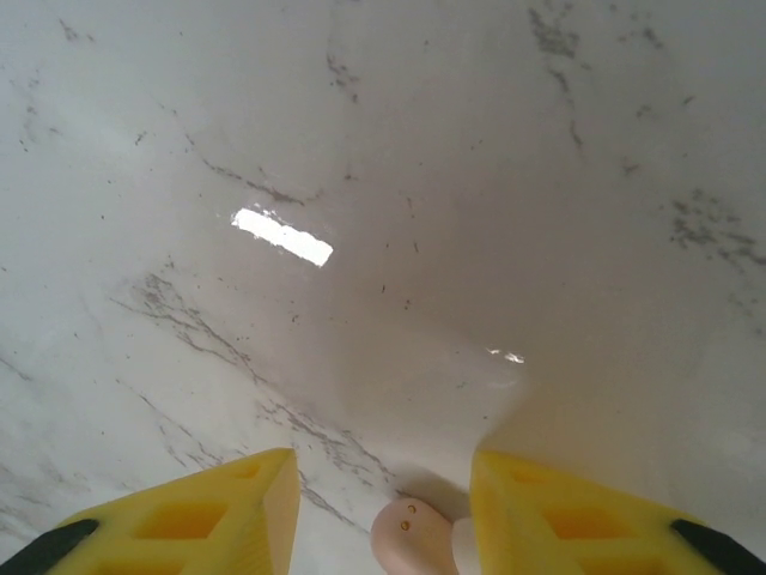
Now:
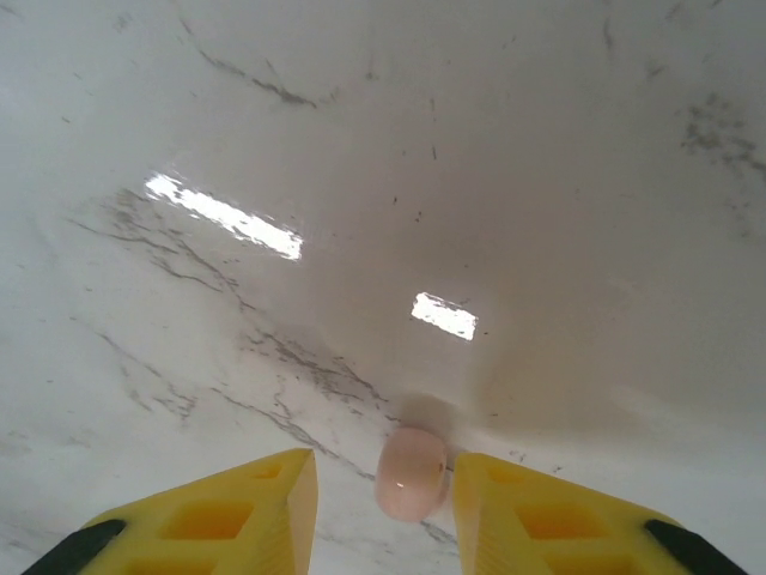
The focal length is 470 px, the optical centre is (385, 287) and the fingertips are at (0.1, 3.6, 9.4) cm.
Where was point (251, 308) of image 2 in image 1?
[264, 381]
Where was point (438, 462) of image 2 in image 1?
[444, 544]
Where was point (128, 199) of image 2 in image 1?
[154, 282]
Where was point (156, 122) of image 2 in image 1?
[171, 218]
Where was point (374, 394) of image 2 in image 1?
[381, 468]
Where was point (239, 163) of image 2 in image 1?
[242, 253]
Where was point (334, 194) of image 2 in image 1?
[328, 282]
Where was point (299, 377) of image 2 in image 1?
[311, 446]
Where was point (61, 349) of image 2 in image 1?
[110, 406]
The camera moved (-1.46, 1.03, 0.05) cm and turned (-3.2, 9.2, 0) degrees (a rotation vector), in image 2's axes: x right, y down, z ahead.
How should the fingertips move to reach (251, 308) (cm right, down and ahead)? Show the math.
Match in image 1: (264, 381)
Lens distortion: small
With the camera's turn undone = (264, 381) rotated by (3.2, -9.2, 0) degrees = (181, 358)
Shift in x = 181 - 251 = -70 px
Pixels from centre = 181 - 385 = -204 px
Depth = (focal length · move right - pixels from centre · move ahead) / shift = (470 · (-1.46) - (-204) · 0.05) / (-70) = (-686.2 - (-10.2)) / (-70) = -676 / (-70) = 9.7 cm
Right of the camera = (x - centre x) · depth / focal length = (251 - 385) · 9.7 / 470 = -2.8 cm
Down from the camera = (y - centre y) · depth / focal length = (308 - 287) · 9.7 / 470 = 0.4 cm
Offset = (right, down, depth) - fingertips = (-2.8, 0.4, 9.7) - (0.1, 3.6, 9.4) = (-2.9, -3.2, 0.3) cm
Between the fingers? no
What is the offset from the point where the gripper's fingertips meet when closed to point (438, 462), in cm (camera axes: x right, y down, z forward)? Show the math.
Match in image 1: (444, 544)
Lens distortion: small
With the camera's turn undone = (444, 544) rotated by (3.2, -9.2, 0) degrees = (368, 509)
Shift in x = 368 - 438 = -70 px
Pixels from centre = 368 - 385 = -17 px
Depth = (focal length · move right - pixels from centre · move ahead) / shift = (470 · (-1.46) - (-17) · 0.05) / (-70) = (-686.2 - (-0.85)) / (-70) = -685.35 / (-70) = 9.8 cm
Right of the camera = (x - centre x) · depth / focal length = (438 - 385) · 9.8 / 470 = 1.1 cm
Down from the camera = (y - centre y) · depth / focal length = (462 - 287) · 9.8 / 470 = 3.6 cm
Offset = (right, down, depth) - fingertips = (1.1, 3.6, 9.8) - (0.1, 3.6, 9.4) = (1.0, 0.0, 0.4) cm
Between the fingers? yes
